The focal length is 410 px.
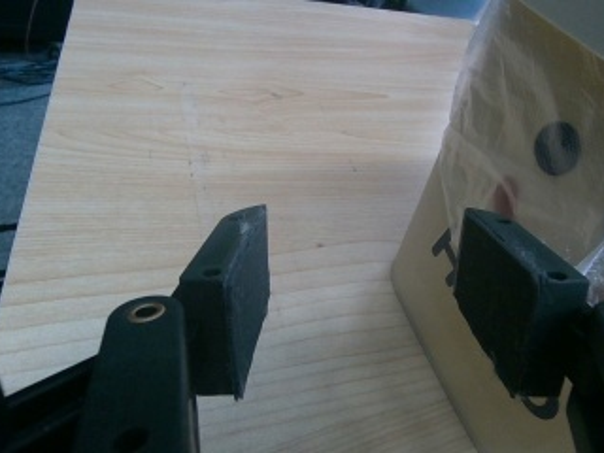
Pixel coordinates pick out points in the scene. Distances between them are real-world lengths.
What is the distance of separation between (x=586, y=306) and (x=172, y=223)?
0.574ft

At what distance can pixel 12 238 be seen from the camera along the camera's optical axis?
0.867m

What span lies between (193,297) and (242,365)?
0.060ft

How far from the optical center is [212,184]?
22.5 centimetres

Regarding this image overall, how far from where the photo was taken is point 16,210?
913 millimetres

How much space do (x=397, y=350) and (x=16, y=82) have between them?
4.647 feet

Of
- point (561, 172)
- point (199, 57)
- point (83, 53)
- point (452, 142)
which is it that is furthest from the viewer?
point (199, 57)

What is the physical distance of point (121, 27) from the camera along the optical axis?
0.327m

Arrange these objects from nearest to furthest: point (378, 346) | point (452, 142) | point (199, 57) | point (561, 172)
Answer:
point (561, 172)
point (452, 142)
point (378, 346)
point (199, 57)

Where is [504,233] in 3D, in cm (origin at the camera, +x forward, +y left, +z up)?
(8.5, -4.3, -0.1)

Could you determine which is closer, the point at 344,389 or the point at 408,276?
the point at 344,389

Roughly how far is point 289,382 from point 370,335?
0.138 ft

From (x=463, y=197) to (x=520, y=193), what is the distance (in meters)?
0.023

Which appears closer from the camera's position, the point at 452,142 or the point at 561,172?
the point at 561,172

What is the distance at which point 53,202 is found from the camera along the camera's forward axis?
0.652 ft

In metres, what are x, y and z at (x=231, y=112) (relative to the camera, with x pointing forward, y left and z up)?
(0.273, 0.046, 0.076)

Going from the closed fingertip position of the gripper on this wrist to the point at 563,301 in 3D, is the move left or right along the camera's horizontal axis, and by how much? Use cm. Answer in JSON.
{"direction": "right", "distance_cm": 2.8}

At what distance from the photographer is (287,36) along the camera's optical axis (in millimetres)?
370

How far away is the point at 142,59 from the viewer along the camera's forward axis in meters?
0.300

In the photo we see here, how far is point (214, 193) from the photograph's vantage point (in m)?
0.220

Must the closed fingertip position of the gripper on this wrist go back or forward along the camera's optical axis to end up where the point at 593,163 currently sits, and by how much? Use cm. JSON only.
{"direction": "back", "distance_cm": 2.0}

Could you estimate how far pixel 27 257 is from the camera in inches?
6.95

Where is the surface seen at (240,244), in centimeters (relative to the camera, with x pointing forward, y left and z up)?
(8.7, 1.3, -0.4)

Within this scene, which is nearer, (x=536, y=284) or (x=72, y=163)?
(x=536, y=284)

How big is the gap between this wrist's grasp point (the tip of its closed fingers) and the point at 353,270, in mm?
91

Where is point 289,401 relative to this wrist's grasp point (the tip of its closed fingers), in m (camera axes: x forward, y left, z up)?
(0.042, 0.021, -0.059)

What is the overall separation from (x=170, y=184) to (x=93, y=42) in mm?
163
